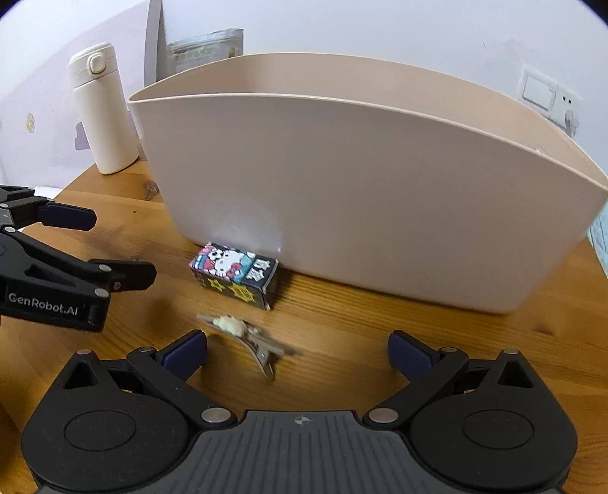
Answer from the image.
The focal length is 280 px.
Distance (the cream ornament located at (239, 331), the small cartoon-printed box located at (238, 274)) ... 3.6 centimeters.
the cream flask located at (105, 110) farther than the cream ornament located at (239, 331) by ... 10.3 centimeters.
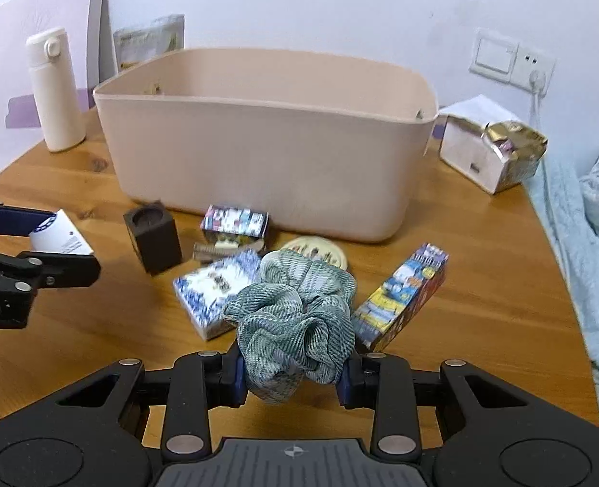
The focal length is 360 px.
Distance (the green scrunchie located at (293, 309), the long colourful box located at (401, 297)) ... 13.2 centimeters.
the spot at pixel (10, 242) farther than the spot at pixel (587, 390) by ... 8.6 centimeters.
